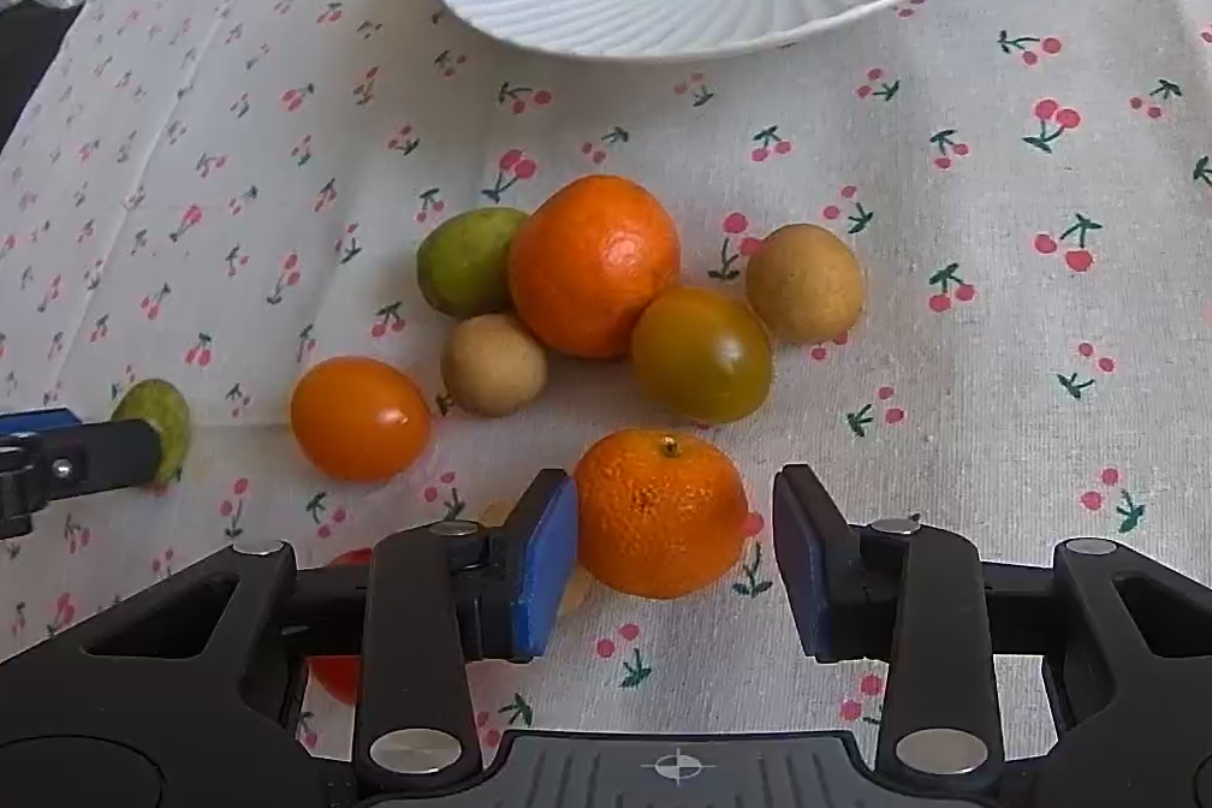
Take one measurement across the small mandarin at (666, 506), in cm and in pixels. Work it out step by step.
True size ≈ 3.4 cm
Opposite edges: (662, 430), (672, 599)
Size in the image = sqrt((672 - 662)^2 + (599 - 430)^2) = 169 px
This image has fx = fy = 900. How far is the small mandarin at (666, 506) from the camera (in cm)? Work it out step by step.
Distance = focal length * true size / size in the image = 900 * 3.4 / 169 = 18.1 cm
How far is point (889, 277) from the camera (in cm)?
20.8
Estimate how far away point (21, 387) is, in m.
0.302
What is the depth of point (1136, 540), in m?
0.157
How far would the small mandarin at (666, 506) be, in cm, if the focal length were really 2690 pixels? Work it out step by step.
Distance = focal length * true size / size in the image = 2690 * 3.4 / 169 = 54.1 cm
